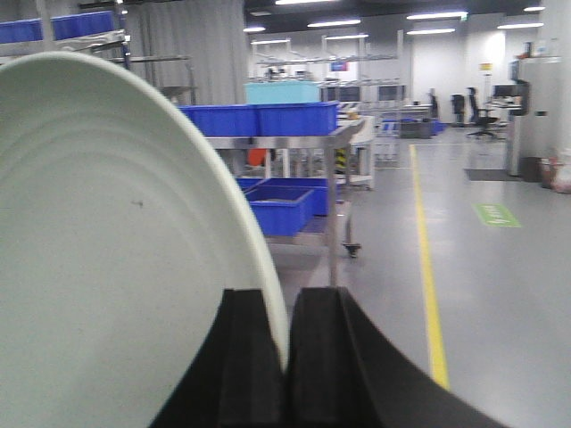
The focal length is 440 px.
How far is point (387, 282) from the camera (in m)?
2.362
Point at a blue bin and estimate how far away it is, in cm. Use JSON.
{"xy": [314, 118], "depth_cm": 177.8}
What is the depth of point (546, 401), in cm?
159.3
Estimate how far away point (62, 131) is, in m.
0.169
